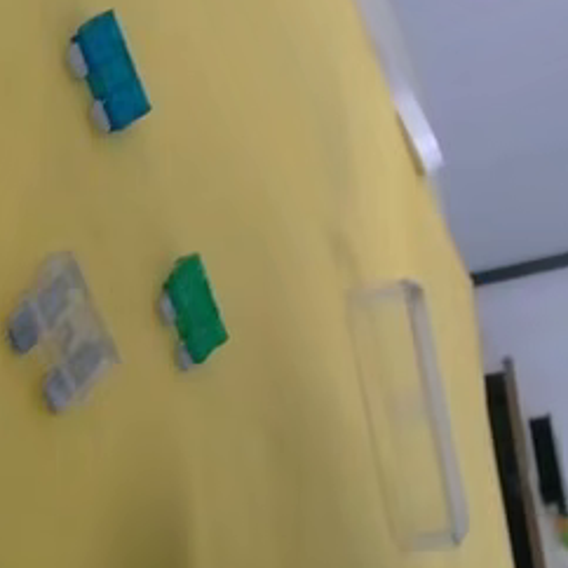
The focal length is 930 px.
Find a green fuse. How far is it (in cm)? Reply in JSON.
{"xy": [195, 306], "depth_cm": 17.3}
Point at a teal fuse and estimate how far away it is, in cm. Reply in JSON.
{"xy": [109, 71], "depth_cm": 15.7}
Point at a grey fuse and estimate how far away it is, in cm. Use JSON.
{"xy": [59, 336], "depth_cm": 12.9}
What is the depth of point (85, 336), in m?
0.134
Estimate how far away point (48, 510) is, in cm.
11.8
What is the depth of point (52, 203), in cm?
13.7
